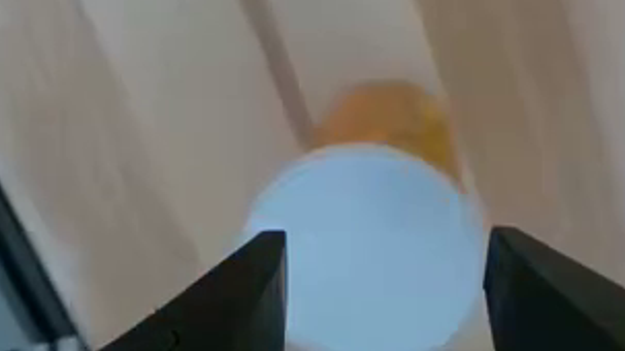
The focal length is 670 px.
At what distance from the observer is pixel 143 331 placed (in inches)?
2.81

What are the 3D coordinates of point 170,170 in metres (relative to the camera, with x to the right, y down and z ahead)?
(-0.042, -0.002, 0.202)

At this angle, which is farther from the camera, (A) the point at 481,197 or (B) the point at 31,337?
(B) the point at 31,337

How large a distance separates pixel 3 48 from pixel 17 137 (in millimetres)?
28

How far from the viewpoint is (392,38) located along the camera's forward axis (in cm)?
17.4

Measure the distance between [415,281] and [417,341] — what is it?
1.3 cm

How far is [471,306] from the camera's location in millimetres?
125

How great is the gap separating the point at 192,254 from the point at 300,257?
92 mm

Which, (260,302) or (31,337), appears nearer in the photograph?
(260,302)

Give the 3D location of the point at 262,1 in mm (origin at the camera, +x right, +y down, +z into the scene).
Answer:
(-13, -46, 176)

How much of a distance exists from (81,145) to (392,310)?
119 mm

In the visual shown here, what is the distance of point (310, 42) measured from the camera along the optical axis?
178 millimetres

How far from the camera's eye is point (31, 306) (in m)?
0.23

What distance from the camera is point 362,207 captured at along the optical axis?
0.402 ft

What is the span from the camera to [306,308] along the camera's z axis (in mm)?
132

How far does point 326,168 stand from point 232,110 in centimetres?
7.6

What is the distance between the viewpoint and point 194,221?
0.21 metres

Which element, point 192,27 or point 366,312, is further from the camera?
point 192,27

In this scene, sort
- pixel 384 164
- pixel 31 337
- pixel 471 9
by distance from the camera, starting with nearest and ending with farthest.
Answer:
pixel 384 164 → pixel 471 9 → pixel 31 337

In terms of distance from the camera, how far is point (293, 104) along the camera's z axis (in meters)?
0.19

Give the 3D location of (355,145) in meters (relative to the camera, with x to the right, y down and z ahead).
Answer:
(0.008, -0.005, 0.121)

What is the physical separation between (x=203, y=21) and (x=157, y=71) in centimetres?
2.0

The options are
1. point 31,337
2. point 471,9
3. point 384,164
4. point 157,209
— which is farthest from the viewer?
point 31,337
